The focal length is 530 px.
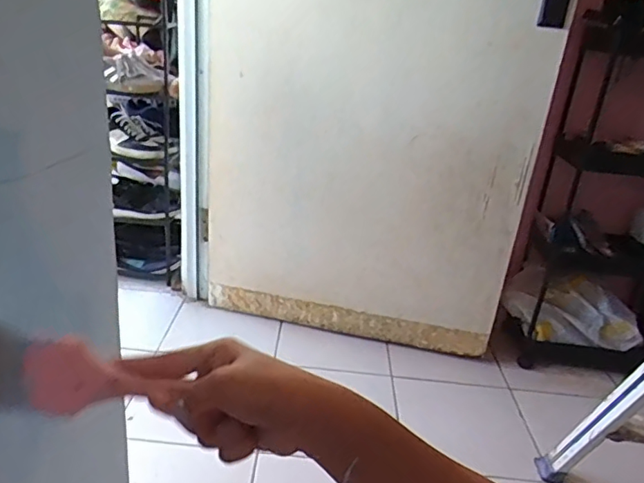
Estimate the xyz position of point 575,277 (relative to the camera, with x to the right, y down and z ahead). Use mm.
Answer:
(723, 103, 1534)

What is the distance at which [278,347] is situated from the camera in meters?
1.546

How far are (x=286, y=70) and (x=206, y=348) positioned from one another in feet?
3.480

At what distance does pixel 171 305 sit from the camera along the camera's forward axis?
5.379 ft

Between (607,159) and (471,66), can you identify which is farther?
(607,159)

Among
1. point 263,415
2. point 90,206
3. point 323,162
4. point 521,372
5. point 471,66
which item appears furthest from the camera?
point 521,372

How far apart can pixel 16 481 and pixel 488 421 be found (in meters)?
1.069

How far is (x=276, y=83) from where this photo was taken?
133.4 centimetres

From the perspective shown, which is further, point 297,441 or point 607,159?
point 607,159

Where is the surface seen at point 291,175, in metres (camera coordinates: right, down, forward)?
(-0.082, -0.175, 1.413)

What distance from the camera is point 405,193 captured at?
1352mm

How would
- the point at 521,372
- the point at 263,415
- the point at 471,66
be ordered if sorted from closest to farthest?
the point at 263,415
the point at 471,66
the point at 521,372

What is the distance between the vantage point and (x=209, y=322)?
5.154ft

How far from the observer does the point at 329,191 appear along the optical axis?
1390 mm

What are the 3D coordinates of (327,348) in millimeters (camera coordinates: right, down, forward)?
(15, 311, 1538)

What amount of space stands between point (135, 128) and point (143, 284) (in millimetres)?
510

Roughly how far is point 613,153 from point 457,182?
0.403 meters

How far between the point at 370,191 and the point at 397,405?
53.8 cm

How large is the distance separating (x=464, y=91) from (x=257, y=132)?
52.5 centimetres

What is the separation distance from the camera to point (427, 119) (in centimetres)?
128.2

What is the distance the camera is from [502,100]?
125.7 cm

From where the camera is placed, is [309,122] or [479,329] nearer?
[309,122]

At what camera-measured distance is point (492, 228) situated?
53.46 inches
